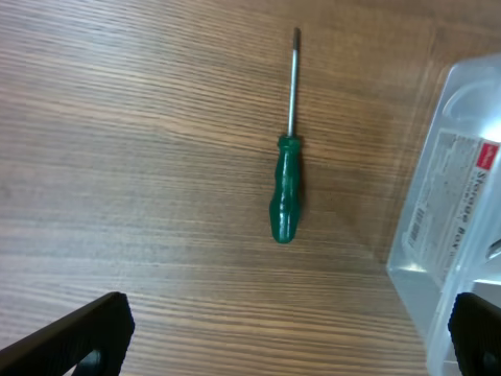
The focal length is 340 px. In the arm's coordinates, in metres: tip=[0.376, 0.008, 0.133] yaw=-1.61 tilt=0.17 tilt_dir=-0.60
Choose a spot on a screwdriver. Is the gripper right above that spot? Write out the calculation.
Screwdriver: pixel (285, 204)
Going straight down, the gripper lands at: (275, 178)
Gap right in the image ≈ 0.007 m
Gap up in the image ≈ -0.016 m
Image right, in the arm's axes = (cos(yaw), sin(yaw)) = (cos(-1.61), sin(-1.61)) = (-0.039, -0.999)
Image up, in the arm's axes = (-sin(yaw), cos(yaw)) = (0.999, -0.039)
Move = gap right × image right + gap up × image up = 0.007 × (-0.039, -0.999) + (-0.016) × (0.999, -0.039) = (-0.016, -0.006) m
Goal = tip + move = (0.376, 0.008) + (-0.016, -0.006) = (0.360, 0.002) m
Length of the move = √((-0.016)² + (-0.006)²) = 0.017 m
Lined up (within 0.02 m)? 0.017 < 0.02, so yes
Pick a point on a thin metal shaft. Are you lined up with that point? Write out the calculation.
Thin metal shaft: pixel (296, 30)
Going straight down, the gripper lands at: (275, 178)
Gap right in the image ≈ 0.014 m
Gap up in the image ≈ 0.091 m
Image right, in the arm's axes = (cos(yaw), sin(yaw)) = (cos(-1.61), sin(-1.61)) = (-0.039, -0.999)
Image up, in the arm's axes = (-sin(yaw), cos(yaw)) = (0.999, -0.039)
Move = gap right × image right + gap up × image up = 0.014 × (-0.039, -0.999) + 0.091 × (0.999, -0.039) = (0.090, -0.018) m
Goal = tip + move = (0.376, 0.008) + (0.090, -0.018) = (0.466, -0.010) m
Length of the move = √(0.090² + (-0.018)²) = 0.092 m
Lined up (within 0.02 m)? 0.092 ≥ 0.02, so no
